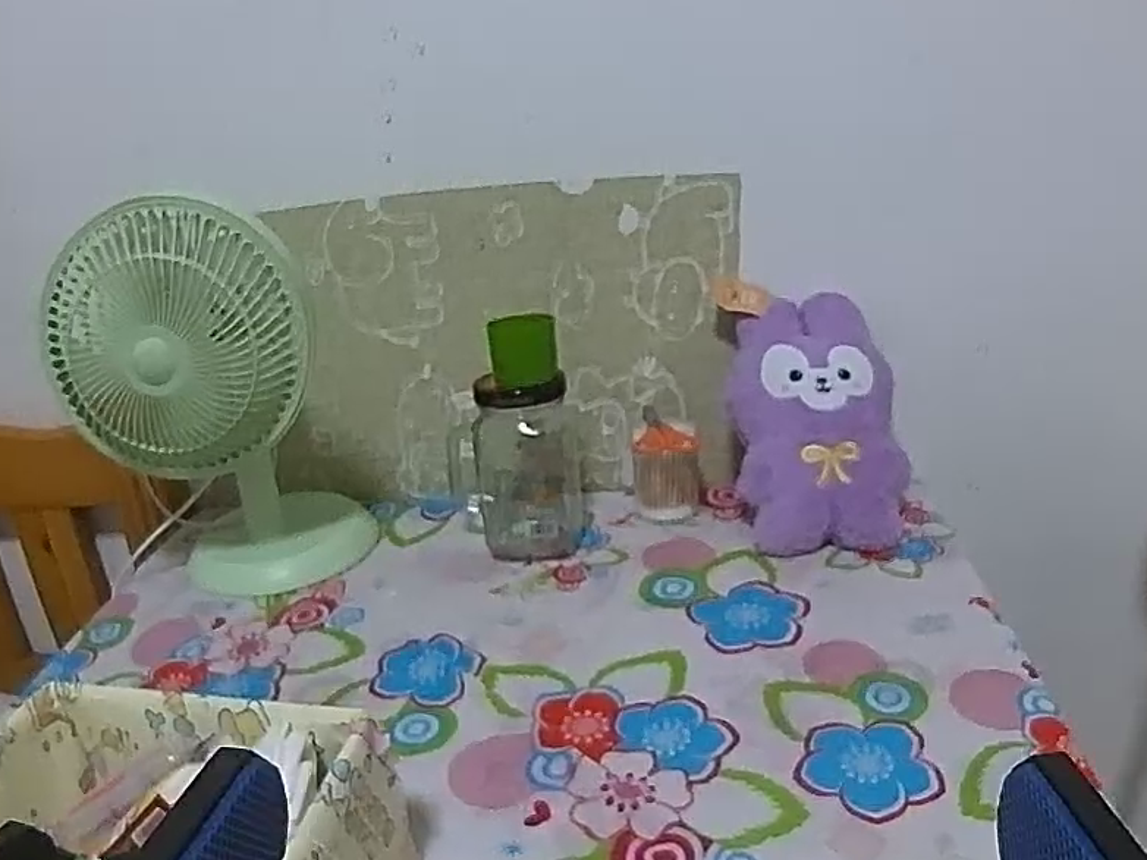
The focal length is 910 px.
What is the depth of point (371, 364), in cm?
80.5
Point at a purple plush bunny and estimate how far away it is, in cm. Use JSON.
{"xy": [822, 477], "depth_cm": 68.2}
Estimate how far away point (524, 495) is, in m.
0.70
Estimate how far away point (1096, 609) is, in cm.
89.3
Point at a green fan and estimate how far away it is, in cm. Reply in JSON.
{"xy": [178, 332], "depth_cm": 55.5}
